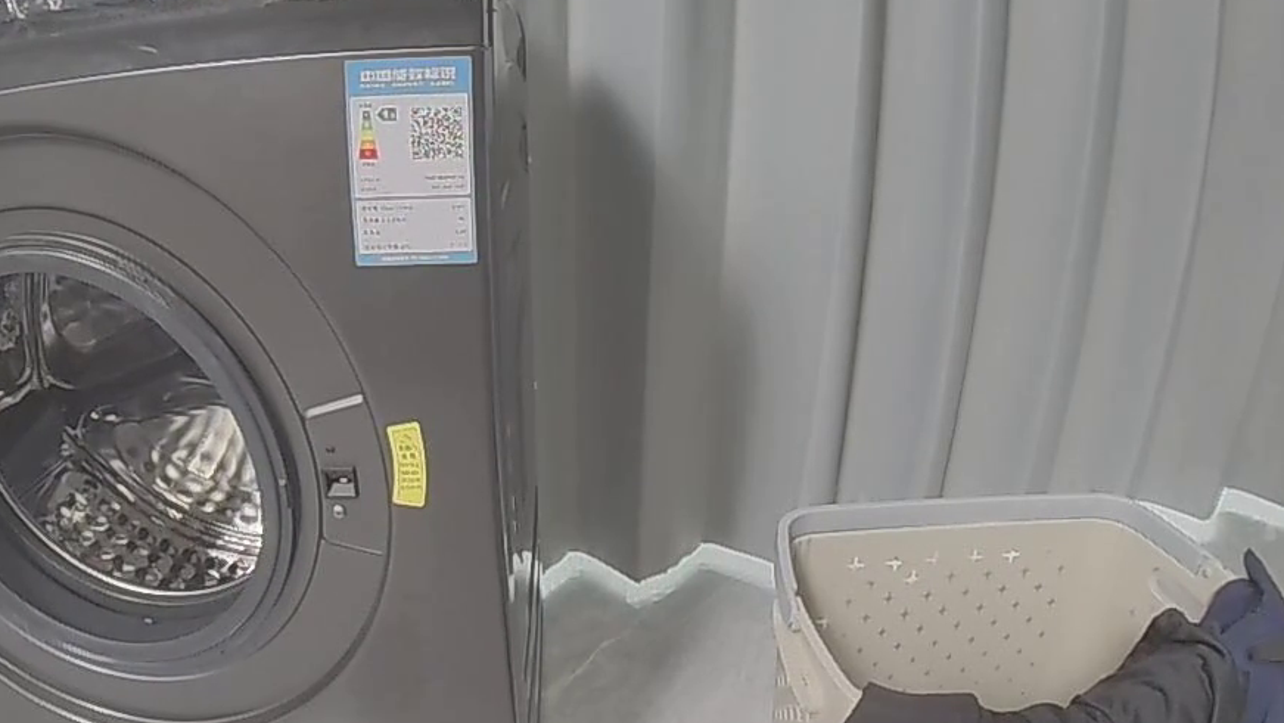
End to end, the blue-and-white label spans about 0.111m.
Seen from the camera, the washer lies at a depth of 0.398m.
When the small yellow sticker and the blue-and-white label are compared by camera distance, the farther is the small yellow sticker.
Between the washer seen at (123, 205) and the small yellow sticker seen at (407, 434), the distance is 0.219m.
